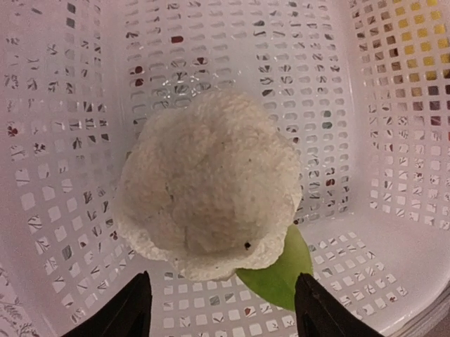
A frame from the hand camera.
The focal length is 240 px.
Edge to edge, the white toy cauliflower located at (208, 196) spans 9.2 centimeters.
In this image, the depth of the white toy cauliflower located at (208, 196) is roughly 10.2 centimeters.
